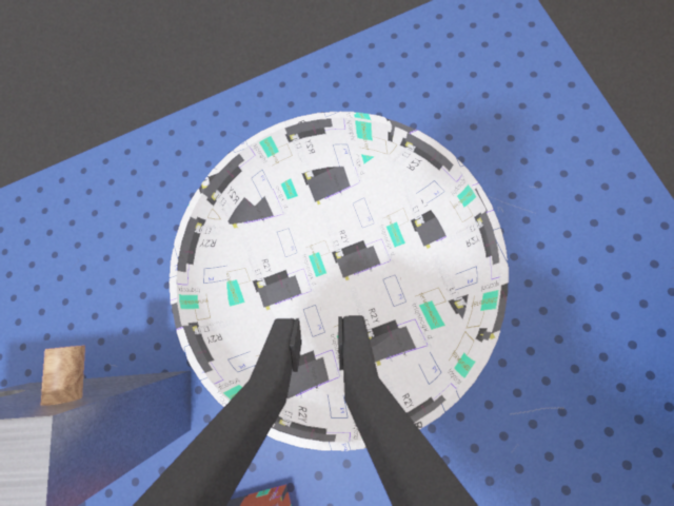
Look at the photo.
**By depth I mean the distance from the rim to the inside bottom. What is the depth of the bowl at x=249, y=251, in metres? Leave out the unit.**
0.05

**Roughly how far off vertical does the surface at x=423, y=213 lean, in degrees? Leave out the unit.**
52

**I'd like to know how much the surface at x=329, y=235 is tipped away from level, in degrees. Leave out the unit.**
0

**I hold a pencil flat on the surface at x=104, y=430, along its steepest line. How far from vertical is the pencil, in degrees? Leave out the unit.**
0

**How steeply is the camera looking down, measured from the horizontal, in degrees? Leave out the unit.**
78

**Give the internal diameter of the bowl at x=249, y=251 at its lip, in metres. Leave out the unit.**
0.17

